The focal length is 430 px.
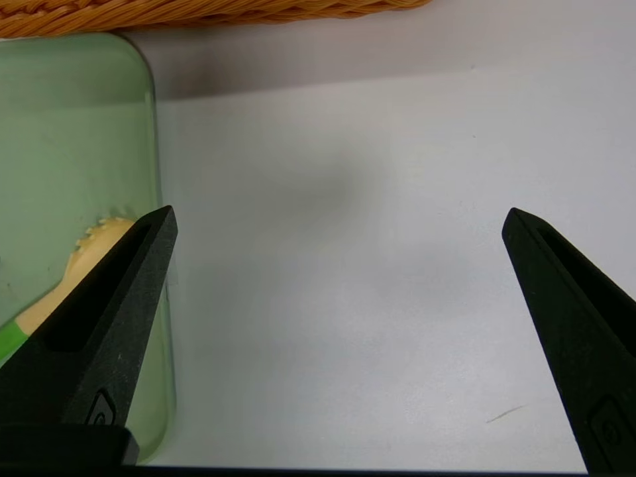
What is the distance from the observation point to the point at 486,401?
25.9 centimetres

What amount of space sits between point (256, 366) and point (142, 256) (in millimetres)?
186

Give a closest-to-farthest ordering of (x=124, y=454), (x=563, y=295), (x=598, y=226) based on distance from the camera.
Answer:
(x=124, y=454)
(x=563, y=295)
(x=598, y=226)

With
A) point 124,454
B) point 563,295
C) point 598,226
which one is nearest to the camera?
point 124,454

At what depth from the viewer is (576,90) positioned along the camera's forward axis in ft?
0.855

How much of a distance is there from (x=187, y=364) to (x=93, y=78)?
0.192 metres

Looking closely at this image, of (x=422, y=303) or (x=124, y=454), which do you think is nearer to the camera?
(x=124, y=454)

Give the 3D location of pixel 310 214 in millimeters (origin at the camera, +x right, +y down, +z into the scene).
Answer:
(-5, -15, 265)

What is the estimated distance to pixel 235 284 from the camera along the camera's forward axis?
266 millimetres

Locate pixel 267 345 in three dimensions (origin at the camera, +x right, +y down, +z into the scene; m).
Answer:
(-0.032, 0.066, 0.265)

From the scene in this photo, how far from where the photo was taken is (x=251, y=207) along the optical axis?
0.875 ft

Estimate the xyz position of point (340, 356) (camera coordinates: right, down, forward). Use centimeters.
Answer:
(1.4, 7.2, 26.3)

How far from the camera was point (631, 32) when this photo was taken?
10.24 inches

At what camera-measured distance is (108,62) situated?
26.8 centimetres

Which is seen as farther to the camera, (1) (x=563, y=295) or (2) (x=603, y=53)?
(2) (x=603, y=53)

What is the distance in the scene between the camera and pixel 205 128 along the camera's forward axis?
268mm

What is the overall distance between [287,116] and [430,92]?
0.290ft

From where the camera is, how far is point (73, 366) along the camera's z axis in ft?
0.219

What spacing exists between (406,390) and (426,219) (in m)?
0.104

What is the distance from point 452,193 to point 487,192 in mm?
20

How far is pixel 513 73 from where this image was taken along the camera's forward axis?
0.860ft

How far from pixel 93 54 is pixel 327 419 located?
273mm
